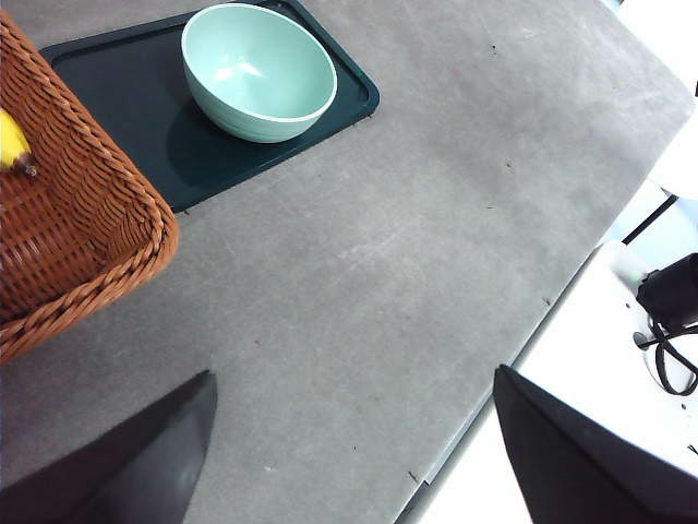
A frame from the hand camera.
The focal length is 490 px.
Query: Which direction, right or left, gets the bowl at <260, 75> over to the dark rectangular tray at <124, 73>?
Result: left
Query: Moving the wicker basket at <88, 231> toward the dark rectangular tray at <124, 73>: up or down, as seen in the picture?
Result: up
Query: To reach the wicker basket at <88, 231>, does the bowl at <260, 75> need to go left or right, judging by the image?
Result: left
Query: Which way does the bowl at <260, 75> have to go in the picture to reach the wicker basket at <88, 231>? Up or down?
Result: down
